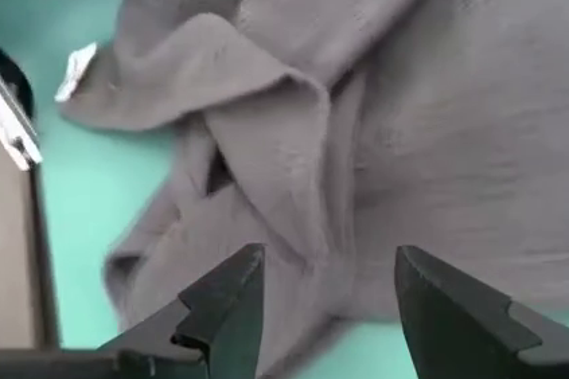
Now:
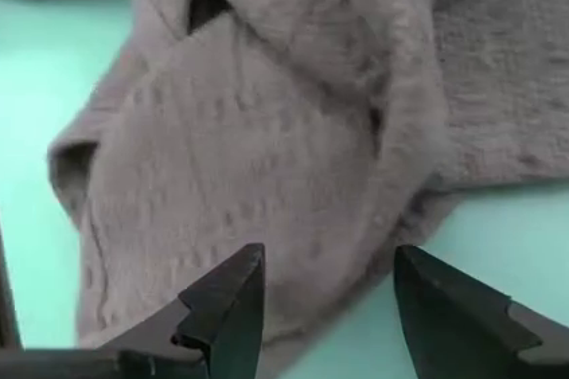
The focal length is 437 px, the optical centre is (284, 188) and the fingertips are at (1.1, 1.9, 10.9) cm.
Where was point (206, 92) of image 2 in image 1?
[216, 239]
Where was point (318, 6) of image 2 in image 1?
[285, 198]
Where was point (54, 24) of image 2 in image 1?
[111, 153]
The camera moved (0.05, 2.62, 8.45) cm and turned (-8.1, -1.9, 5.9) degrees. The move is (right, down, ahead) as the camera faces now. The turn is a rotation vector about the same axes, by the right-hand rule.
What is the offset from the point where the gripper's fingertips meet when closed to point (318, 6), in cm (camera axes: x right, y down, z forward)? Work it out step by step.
In image 1: (285, 198)
Lens distortion: small
With the camera's turn undone = (285, 198) rotated by (8.1, 1.9, -5.9) degrees = (297, 135)
Parallax in y = 135 − 6 = 129 px
Pixels from centre = 135 − 188 = -53 px
Depth = (focal length × move down − pixels from centre × move ahead) ÷ parallax = (437 × 2.62 − (-53) × 8.45) ÷ 129 = (1144.94 − (-447.85)) ÷ 129 = 1592.79 ÷ 129 = 12.3 cm
Right of the camera = (x − centre x) × depth ÷ focal length = (318 − 284) × 12.3 ÷ 437 = 1.0 cm
Down from the camera = (y − centre y) × depth ÷ focal length = (6 − 188) × 12.3 ÷ 437 = -5.1 cm
Offset = (right, down, depth) − fingertips = (1.0, -5.1, 12.3) − (1.1, 1.9, 10.9) = (-0.1, -7.0, 1.4) cm
If I closed now, would that point be between the fingertips? no
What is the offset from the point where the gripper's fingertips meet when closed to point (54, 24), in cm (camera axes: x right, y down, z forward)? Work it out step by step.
In image 1: (111, 153)
Lens distortion: small
With the camera's turn undone = (111, 153) rotated by (8.1, 1.9, -5.9) degrees = (119, 108)
Parallax in y = 108 − 24 = 84 px
Pixels from centre = 108 − 188 = -80 px
Depth = (focal length × move down − pixels from centre × move ahead) ÷ parallax = (437 × 2.62 − (-80) × 8.45) ÷ 84 = (1144.94 − (-676)) ÷ 84 = 1820.94 ÷ 84 = 21.7 cm
Right of the camera = (x − centre x) × depth ÷ focal length = (54 − 284) × 21.7 ÷ 437 = -11.4 cm
Down from the camera = (y − centre y) × depth ÷ focal length = (24 − 188) × 21.7 ÷ 437 = -8.1 cm
Offset = (right, down, depth) − fingertips = (-11.4, -8.1, 21.7) − (1.1, 1.9, 10.9) = (-12.5, -10.0, 10.8) cm
If I closed now, would that point be between the fingertips? no
